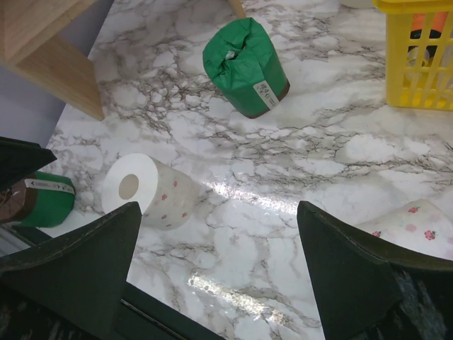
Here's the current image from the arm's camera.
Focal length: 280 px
Left or right: which way does the green roll @ (241, 63) travel to reach the yellow basket @ (420, 83) in this shot? Right.
With a reach of 620 mm from the fingertips, would the gripper be able to touch the white paper towel roll @ (165, 194) without moving the arm? Yes.
Should the white paper towel roll @ (165, 194) go down or up in the frame in order to reach the green roll @ (241, 63)? Up.
